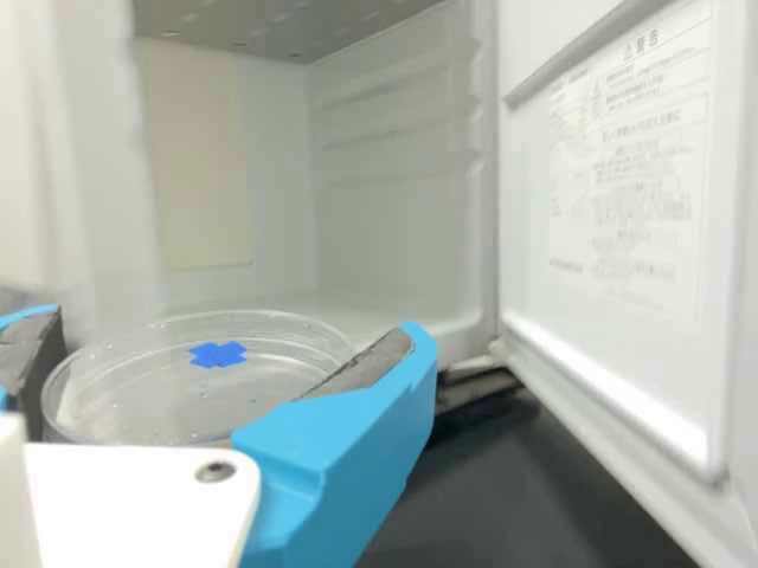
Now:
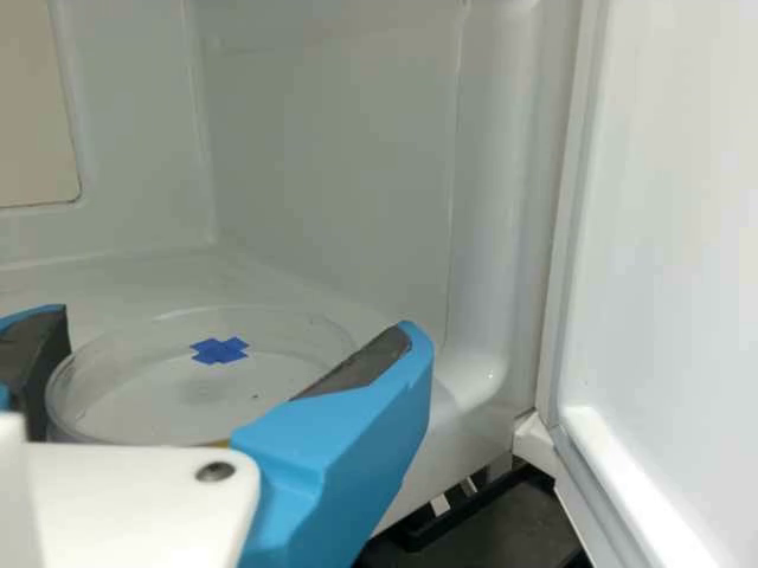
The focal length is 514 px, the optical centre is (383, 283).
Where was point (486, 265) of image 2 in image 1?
[470, 267]
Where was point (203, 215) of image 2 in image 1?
[312, 273]
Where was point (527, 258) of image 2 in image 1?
[486, 262]
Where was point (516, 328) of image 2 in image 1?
[484, 293]
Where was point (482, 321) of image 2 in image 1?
[470, 292]
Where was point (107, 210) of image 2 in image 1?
[264, 268]
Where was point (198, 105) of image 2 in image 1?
[314, 213]
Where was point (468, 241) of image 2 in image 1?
[462, 259]
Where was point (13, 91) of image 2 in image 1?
[230, 206]
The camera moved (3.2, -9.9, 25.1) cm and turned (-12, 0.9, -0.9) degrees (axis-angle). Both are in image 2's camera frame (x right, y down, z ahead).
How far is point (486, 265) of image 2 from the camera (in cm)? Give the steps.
Match in image 1: (470, 267)
Lens distortion: small
Without the rotation = (470, 267) rotated by (12, -0.9, 0.9) degrees = (465, 158)
Disparity in y = 158 - 265 = -107 px
Pixels from centre = 158 - 283 = -125 px
Depth = (focal length × move down - pixels from centre × move ahead) / disparity = (514 × (-9.9) - (-125) × 25.1) / (-107) = (-5088.6 - (-3137.5)) / (-107) = -1951.1 / (-107) = 18.2 cm
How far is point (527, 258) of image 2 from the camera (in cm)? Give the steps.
Match in image 1: (486, 262)
Lens distortion: small
Without the rotation = (486, 262) rotated by (12, -0.9, 0.9) degrees = (482, 153)
Disparity in y = 153 - 258 = -105 px
Pixels from centre = 153 - 283 = -130 px
Depth = (focal length × move down - pixels from centre × move ahead) / disparity = (514 × (-9.9) - (-130) × 25.1) / (-105) = (-5088.6 - (-3263)) / (-105) = -1825.6 / (-105) = 17.4 cm
